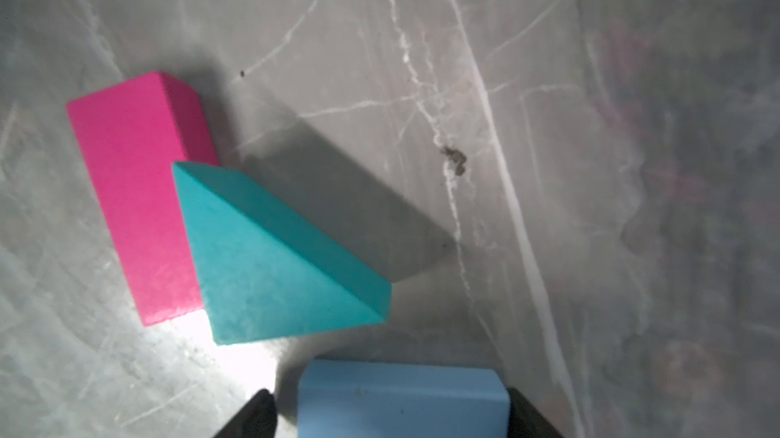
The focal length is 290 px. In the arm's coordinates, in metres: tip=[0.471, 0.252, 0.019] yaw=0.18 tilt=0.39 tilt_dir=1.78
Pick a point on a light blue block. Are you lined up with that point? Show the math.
Light blue block: pixel (398, 426)
Going straight down, the gripper lands at: (385, 411)
Gap right in the image ≈ 0.003 m
Gap up in the image ≈ 0.005 m, ignoring height (the point only appears below the landing spot because of the viewpoint)
Image right, in the arm's axes = (cos(yaw), sin(yaw)) = (cos(0.18), sin(0.18)) = (0.984, 0.179)
Image up, in the arm's axes = (-sin(yaw), cos(yaw)) = (-0.179, 0.984)
Move = gap right * image right + gap up * image up = 0.003 * (0.984, 0.179) + 0.005 * (-0.179, 0.984) = (0.002, 0.005) m
Target = tip + move = (0.471, 0.252) + (0.002, 0.005) = (0.473, 0.257) m
Distance to move = sqrt(0.002^2 + 0.005^2) = 0.005 m
Lined up (within 0.02 m)? 0.005 < 0.02, so yes
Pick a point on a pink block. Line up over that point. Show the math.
Pink block: pixel (138, 197)
Going straight down, the gripper lands at: (385, 411)
Gap right in the image ≈ -0.067 m
Gap up in the image ≈ 0.062 m
Image right, in the arm's axes = (cos(yaw), sin(yaw)) = (cos(0.18), sin(0.18)) = (0.984, 0.179)
Image up, in the arm's axes = (-sin(yaw), cos(yaw)) = (-0.179, 0.984)
Move = gap right * image right + gap up * image up = -0.067 * (0.984, 0.179) + 0.062 * (-0.179, 0.984) = (-0.077, 0.049) m
Target = tip + move = (0.471, 0.252) + (-0.077, 0.049) = (0.394, 0.301) m
Distance to move = sqrt((-0.077)^2 + 0.049^2) = 0.091 m
Lined up to begin with (within 0.02 m)? 0.091 >= 0.02, so no
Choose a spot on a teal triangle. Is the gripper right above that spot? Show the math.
Teal triangle: pixel (274, 266)
Going straight down, the gripper lands at: (385, 411)
Gap right in the image ≈ -0.027 m
Gap up in the image ≈ 0.048 m
Image right, in the arm's axes = (cos(yaw), sin(yaw)) = (cos(0.18), sin(0.18)) = (0.984, 0.179)
Image up, in the arm's axes = (-sin(yaw), cos(yaw)) = (-0.179, 0.984)
Move = gap right * image right + gap up * image up = -0.027 * (0.984, 0.179) + 0.048 * (-0.179, 0.984) = (-0.035, 0.042) m
Target = tip + move = (0.471, 0.252) + (-0.035, 0.042) = (0.436, 0.294) m
Distance to move = sqrt((-0.035)^2 + 0.042^2) = 0.055 m
Lined up (within 0.02 m)? 0.055 >= 0.02, so no
